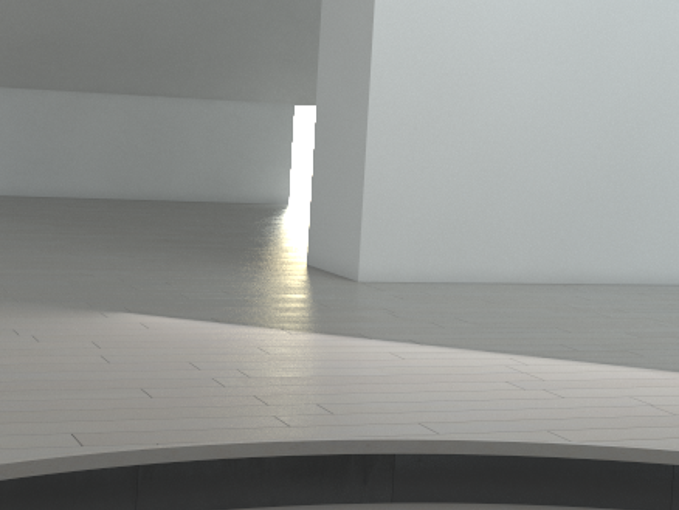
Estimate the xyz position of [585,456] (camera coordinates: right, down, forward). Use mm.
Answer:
(673, 550, 3888)

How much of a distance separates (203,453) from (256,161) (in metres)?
8.81

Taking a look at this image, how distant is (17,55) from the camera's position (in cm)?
1094

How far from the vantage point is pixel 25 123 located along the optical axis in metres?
11.4

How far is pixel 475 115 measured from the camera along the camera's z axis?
7322 millimetres

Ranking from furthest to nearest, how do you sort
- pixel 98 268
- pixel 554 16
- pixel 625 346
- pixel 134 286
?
pixel 554 16, pixel 98 268, pixel 134 286, pixel 625 346

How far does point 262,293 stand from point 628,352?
1.79m

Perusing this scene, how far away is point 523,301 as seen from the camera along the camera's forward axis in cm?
681

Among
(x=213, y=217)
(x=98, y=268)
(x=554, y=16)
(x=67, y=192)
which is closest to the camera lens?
(x=98, y=268)

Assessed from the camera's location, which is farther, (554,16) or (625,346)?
(554,16)

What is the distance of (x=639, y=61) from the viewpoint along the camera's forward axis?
7.70m

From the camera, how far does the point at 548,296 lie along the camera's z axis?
7.05 m

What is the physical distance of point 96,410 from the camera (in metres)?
3.88

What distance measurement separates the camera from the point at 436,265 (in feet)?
24.1

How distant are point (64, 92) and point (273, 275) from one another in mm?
4964

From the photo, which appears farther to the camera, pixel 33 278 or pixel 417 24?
pixel 417 24

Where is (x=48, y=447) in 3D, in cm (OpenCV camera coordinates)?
(-73, 48, 344)

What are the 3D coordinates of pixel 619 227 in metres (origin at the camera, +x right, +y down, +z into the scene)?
(1.55, -0.16, 7.77)

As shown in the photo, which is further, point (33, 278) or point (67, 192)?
point (67, 192)

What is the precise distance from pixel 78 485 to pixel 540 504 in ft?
4.24

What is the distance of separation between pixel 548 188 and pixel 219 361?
331 centimetres

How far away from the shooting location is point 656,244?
310 inches

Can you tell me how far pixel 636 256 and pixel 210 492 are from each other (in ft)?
15.5
